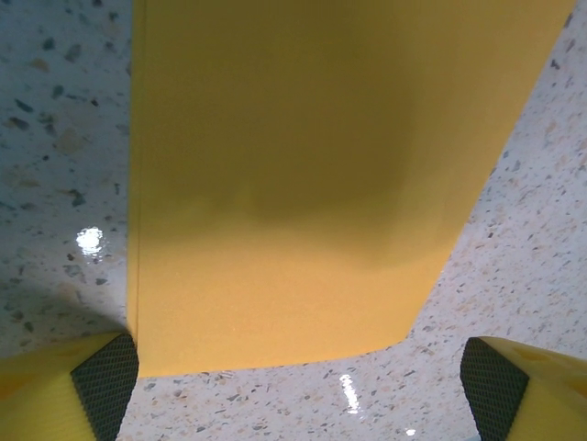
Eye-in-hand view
depth to the paper at pixel 303,184	85mm
distance from camera to the surface at 32,396	61mm
spatial distance the surface at 250,71 to the paper at pixel 303,184	28mm
distance camera to the surface at 565,63	94mm
distance from the surface at 445,82 to the surface at 565,63	39mm
